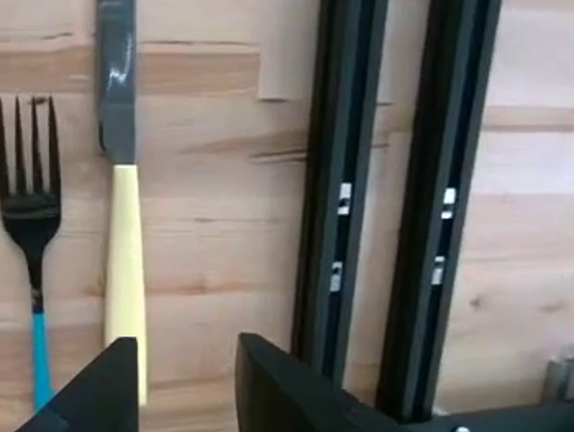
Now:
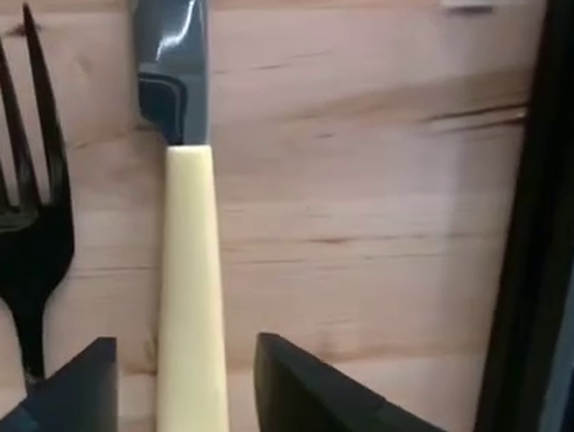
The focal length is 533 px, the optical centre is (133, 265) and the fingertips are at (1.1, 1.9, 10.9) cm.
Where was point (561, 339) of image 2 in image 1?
[321, 276]
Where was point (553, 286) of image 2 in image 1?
[318, 249]
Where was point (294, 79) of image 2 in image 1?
[182, 132]
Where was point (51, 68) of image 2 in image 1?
[56, 122]
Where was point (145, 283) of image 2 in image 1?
[97, 241]
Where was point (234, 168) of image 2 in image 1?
[150, 178]
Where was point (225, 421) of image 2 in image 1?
[144, 327]
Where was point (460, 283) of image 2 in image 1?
[276, 247]
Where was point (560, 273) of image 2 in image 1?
[320, 242]
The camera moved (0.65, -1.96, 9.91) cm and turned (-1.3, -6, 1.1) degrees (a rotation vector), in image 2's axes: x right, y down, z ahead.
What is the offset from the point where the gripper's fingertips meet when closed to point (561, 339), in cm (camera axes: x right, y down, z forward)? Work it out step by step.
Same point in image 1: (321, 276)
Lens distortion: small
Corrected for the turn = (321, 276) rotated by (1.3, 6, -1.1) degrees = (386, 260)
Parallax in x = 386 - 561 = -175 px
Pixels from centre = 386 - 133 = 253 px
Depth = (focal length * move right - pixels from centre * move ahead) / parallax = (533 * 0.65 - 253 * 9.91) / (-175) = (346.45 - 2507.23) / (-175) = -2160.78 / (-175) = 12.3 cm
Right of the camera = (x - centre x) * depth / focal length = (561 - 133) * 12.3 / 533 = 9.9 cm
Down from the camera = (y - centre y) * depth / focal length = (339 - 265) * 12.3 / 533 = 1.7 cm
From the fingertips = (right, down, depth) - fingertips = (9.9, 1.7, 12.3) - (1.1, 1.9, 10.9) = (8.8, -0.2, 1.4) cm
Between the fingers? no
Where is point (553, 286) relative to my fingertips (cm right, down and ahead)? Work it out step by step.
Same point in image 1: (318, 249)
Lens distortion: small
Corrected for the turn = (318, 249) rotated by (1.3, 6, -1.1) degrees = (383, 232)
Parallax in x = 383 - 553 = -170 px
Pixels from centre = 383 - 133 = 250 px
Depth = (focal length * move right - pixels from centre * move ahead) / parallax = (533 * 0.65 - 250 * 9.91) / (-170) = (346.45 - 2477.5) / (-170) = -2131.05 / (-170) = 12.5 cm
Right of the camera ~ 10.0 cm
Down from the camera ~ 0.5 cm
From the fingertips = (right, down, depth) - fingertips = (10.0, 0.5, 12.5) - (1.1, 1.9, 10.9) = (8.9, -1.4, 1.6) cm
Between the fingers? no
